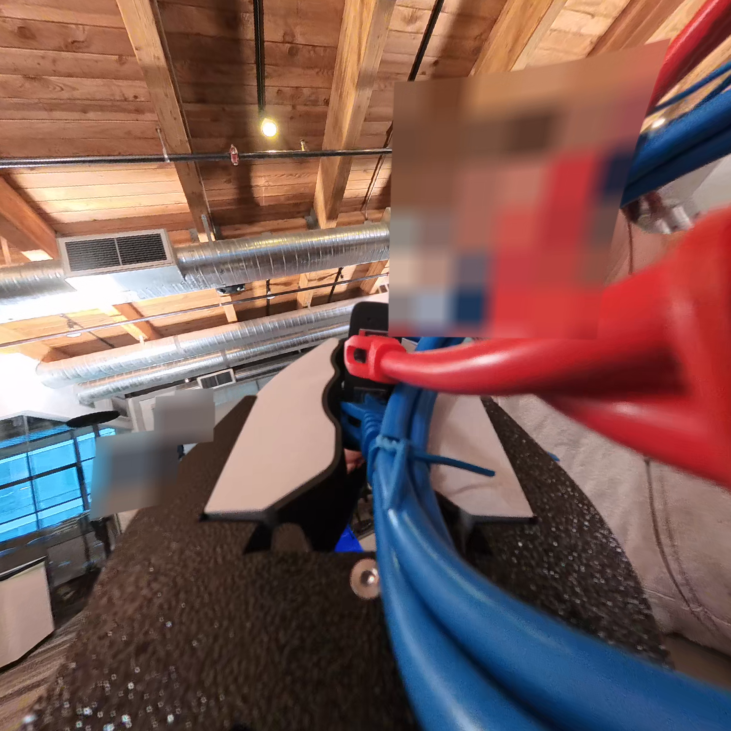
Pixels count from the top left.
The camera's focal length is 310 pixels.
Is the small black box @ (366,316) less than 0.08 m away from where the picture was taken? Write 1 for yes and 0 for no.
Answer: 0
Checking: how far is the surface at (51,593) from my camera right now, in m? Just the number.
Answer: 3.29
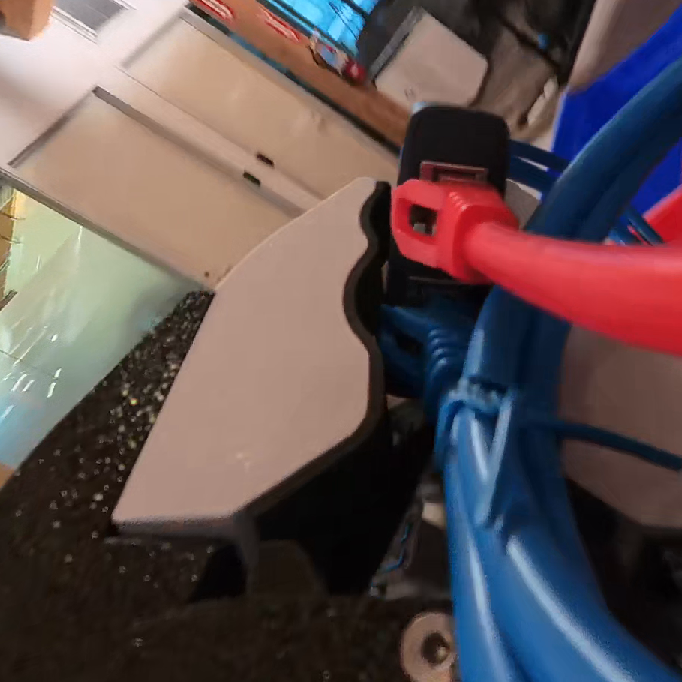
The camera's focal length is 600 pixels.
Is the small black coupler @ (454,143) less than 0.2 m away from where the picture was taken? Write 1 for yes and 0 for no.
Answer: 1
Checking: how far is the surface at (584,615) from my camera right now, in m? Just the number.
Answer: 0.05
